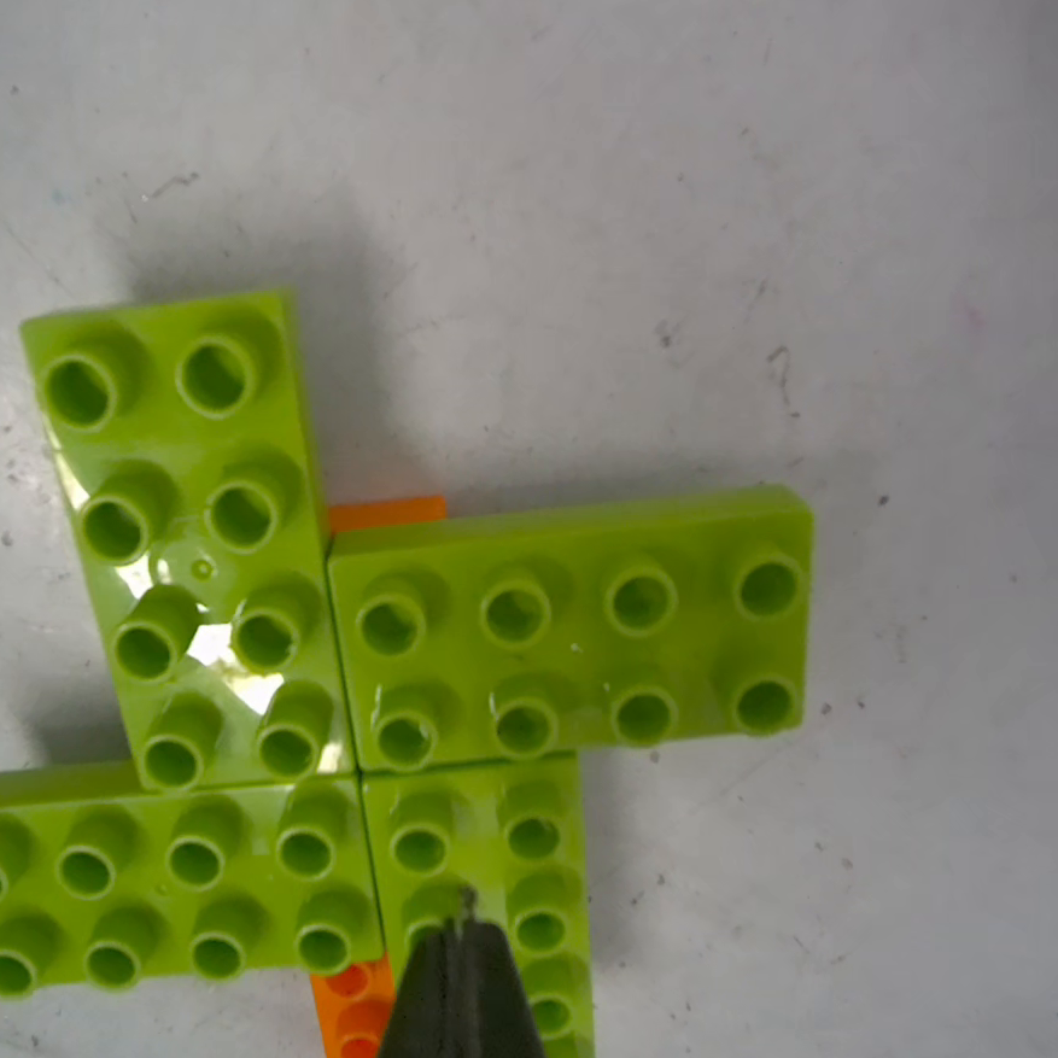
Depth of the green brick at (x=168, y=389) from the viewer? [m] 0.098
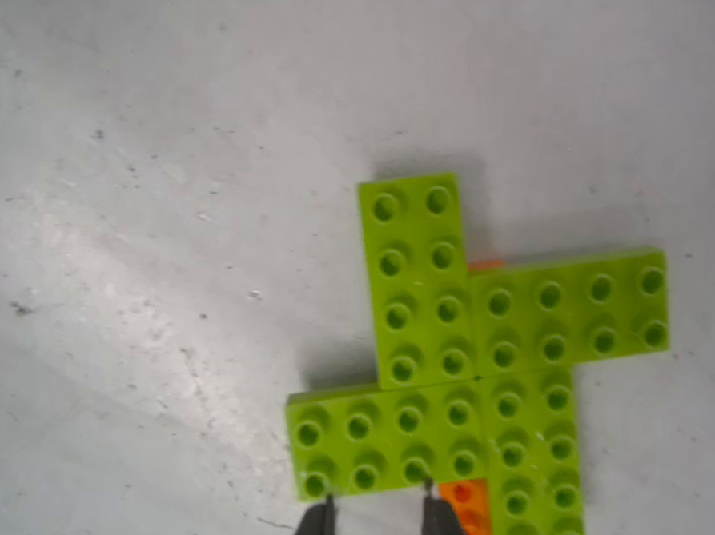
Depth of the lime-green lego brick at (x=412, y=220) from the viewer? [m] 0.168
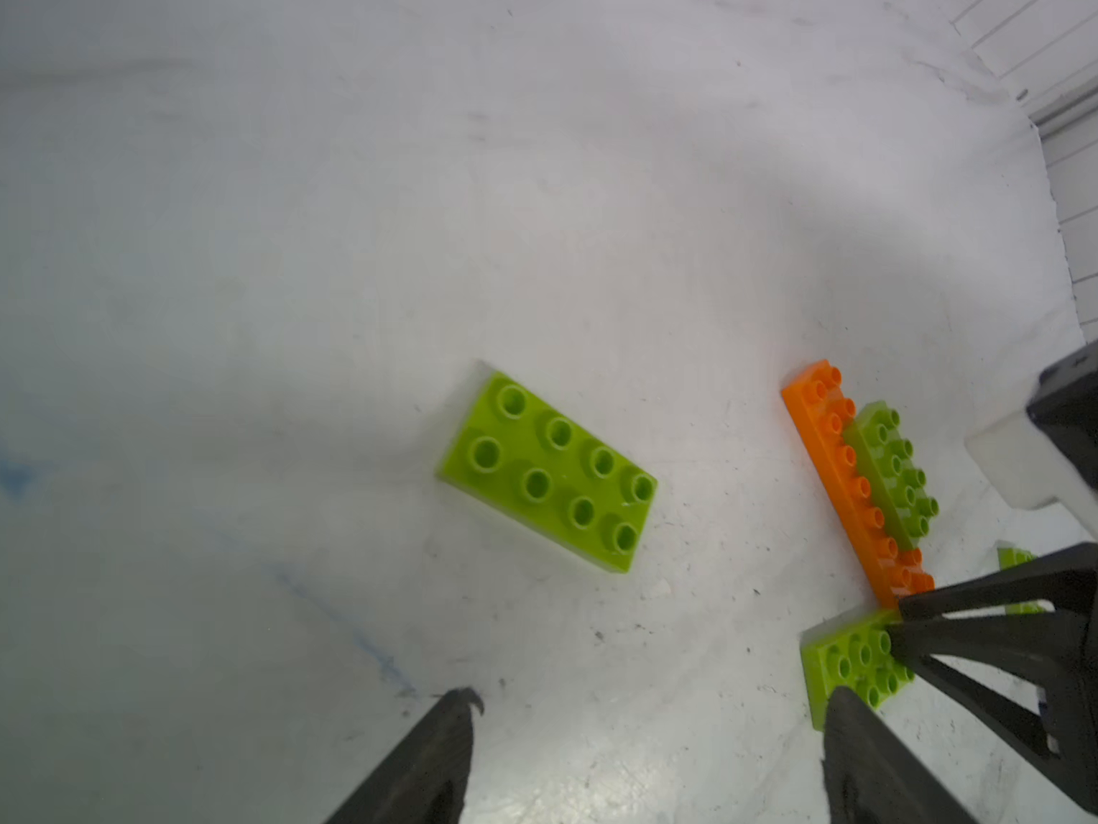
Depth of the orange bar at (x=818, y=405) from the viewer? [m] 0.226
